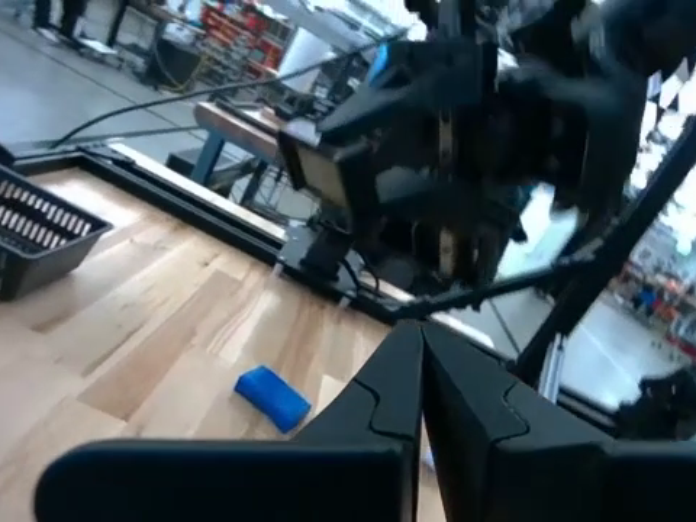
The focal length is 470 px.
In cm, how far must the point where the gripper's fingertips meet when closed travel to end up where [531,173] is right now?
16.9

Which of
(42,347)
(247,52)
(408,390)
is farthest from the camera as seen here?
(247,52)

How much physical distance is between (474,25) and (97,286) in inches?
15.52

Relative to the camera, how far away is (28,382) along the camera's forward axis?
0.32m

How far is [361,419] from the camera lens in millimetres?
62

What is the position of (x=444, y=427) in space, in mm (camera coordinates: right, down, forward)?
(16, 28, 78)

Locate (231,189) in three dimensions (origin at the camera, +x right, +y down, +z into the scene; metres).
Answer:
(-0.550, -0.340, 2.262)

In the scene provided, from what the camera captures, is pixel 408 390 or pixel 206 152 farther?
pixel 206 152

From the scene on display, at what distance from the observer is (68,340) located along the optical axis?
372mm

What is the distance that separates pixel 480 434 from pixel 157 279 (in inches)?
19.60

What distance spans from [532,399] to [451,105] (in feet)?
0.58

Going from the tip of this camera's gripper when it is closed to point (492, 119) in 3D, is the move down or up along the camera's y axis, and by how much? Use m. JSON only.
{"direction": "up", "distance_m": 0.092}

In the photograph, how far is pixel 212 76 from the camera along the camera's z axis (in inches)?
164.86

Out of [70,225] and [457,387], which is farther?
[70,225]

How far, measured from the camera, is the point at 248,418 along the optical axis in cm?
39.0

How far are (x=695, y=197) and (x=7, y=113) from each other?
4585 millimetres

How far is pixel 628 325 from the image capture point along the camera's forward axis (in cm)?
411.8

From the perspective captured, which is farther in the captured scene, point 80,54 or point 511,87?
point 80,54

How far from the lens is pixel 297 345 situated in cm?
53.0

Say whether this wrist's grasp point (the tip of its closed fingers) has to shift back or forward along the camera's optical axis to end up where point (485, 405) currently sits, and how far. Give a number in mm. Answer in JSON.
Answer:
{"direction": "back", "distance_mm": 43}

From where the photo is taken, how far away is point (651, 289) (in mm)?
3731

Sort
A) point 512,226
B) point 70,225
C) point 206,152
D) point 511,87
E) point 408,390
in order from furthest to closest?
1. point 206,152
2. point 70,225
3. point 512,226
4. point 511,87
5. point 408,390

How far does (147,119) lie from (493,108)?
389.4 cm

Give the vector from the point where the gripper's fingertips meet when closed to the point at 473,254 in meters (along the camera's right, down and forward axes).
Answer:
(0.057, -0.024, 0.158)

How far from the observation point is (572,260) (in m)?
0.67

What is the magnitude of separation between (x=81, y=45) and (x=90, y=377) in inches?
197.91

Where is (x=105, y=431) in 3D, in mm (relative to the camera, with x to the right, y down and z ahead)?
(-160, 112, 314)
